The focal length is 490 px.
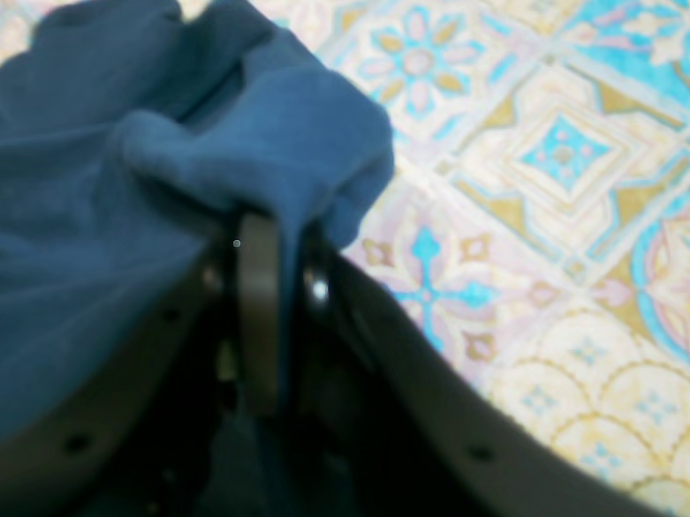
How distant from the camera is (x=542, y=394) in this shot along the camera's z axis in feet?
0.696

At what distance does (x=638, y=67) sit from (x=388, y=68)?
11.8 cm

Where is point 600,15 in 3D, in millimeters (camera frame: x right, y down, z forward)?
(126, -122, 267)

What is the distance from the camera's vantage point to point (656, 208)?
23.1 cm

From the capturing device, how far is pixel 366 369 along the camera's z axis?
0.078 m

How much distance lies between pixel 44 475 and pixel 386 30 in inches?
11.42

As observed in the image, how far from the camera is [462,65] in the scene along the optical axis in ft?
0.890

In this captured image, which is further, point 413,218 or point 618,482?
point 413,218

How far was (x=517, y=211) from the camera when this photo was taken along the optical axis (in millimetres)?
240

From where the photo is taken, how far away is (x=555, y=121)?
252mm

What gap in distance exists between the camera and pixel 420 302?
0.232 metres

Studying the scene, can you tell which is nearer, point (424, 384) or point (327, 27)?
point (424, 384)

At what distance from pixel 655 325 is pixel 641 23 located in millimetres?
150

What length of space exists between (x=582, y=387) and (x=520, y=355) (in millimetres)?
25

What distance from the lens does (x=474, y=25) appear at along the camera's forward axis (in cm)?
27.8

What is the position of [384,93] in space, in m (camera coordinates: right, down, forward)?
(0.020, -0.091, 0.274)

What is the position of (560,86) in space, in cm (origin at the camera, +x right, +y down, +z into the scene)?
(10.3, -8.4, 25.7)

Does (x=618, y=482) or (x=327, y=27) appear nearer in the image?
(x=618, y=482)

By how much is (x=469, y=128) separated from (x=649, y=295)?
0.110 meters

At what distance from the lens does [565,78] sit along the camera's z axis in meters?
0.259

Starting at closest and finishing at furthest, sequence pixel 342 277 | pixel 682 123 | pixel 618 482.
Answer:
pixel 342 277 < pixel 618 482 < pixel 682 123

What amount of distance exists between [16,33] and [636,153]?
0.420m

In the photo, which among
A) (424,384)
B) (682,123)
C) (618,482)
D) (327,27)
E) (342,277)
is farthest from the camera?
(327,27)
